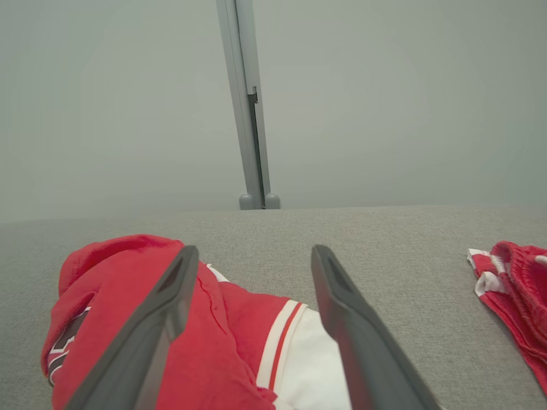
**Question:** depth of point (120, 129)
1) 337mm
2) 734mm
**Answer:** 2) 734mm

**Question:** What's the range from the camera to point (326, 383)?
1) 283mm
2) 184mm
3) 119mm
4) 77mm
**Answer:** 2) 184mm

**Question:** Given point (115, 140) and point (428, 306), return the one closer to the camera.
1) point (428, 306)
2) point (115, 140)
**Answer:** 1) point (428, 306)

